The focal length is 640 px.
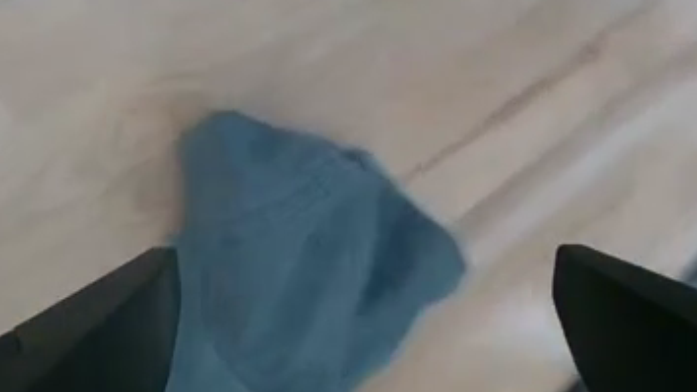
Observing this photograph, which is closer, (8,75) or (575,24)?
(8,75)

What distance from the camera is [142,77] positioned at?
306 mm

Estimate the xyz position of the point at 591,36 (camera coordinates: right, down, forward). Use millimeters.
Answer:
(169, -112, 453)

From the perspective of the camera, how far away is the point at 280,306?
0.303 meters

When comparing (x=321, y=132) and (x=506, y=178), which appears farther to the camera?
(x=506, y=178)

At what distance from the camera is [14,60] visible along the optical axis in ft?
0.899

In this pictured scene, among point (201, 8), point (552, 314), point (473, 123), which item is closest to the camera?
point (201, 8)

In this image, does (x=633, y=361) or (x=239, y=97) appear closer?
(x=633, y=361)

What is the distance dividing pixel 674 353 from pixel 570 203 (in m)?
0.413

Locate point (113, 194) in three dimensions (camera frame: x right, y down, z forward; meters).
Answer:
(-0.118, -0.001, 0.311)

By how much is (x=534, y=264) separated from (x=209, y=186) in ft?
0.875

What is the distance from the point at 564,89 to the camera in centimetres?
45.0

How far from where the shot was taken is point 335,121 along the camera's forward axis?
0.366 metres

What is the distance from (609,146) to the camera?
48.4 centimetres

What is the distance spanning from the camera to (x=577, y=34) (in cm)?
44.6

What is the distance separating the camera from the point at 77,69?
0.289 m

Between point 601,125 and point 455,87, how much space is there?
0.139m

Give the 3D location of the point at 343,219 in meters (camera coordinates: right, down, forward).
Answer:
(-0.003, 0.011, 0.311)

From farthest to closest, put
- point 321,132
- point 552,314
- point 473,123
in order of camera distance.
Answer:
point 552,314 → point 473,123 → point 321,132

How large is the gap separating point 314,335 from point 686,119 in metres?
0.376

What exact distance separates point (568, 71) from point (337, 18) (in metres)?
0.185

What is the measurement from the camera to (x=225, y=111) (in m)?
0.306

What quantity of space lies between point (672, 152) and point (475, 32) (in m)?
0.224
